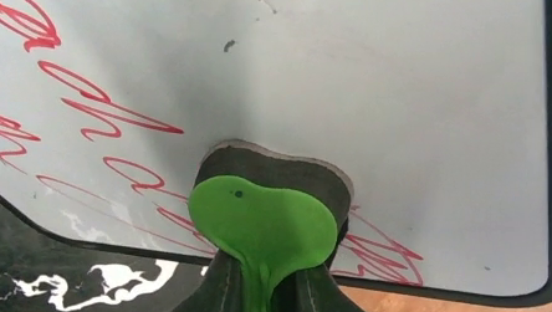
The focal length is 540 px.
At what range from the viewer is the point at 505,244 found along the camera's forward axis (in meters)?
0.132

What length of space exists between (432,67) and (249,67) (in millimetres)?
37

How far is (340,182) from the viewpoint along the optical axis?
0.409 ft

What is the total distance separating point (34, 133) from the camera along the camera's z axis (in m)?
0.167

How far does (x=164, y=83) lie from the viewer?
125 millimetres

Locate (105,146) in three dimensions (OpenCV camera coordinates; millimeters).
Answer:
(-50, -3, 158)

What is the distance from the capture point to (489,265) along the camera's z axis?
0.141 m

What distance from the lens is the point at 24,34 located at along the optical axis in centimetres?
12.8

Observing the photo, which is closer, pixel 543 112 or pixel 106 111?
pixel 543 112

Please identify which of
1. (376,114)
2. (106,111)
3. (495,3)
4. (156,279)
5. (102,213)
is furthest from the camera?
(156,279)

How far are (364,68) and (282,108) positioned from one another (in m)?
0.022

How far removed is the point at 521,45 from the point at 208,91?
0.213 feet

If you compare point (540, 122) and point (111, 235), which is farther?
point (111, 235)

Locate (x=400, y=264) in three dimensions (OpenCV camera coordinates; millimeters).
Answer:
(36, 31, 154)

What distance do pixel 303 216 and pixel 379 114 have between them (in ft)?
0.091

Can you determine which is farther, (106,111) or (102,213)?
(102,213)

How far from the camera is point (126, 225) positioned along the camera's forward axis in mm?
202

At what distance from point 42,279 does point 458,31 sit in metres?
0.225

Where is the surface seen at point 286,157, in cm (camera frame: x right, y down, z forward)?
(0.2, 0.0, 12.6)

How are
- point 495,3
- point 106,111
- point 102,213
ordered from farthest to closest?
point 102,213 > point 106,111 > point 495,3

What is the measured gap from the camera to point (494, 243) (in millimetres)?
133

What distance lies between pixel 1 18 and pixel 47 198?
0.096m

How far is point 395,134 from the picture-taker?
0.370 feet
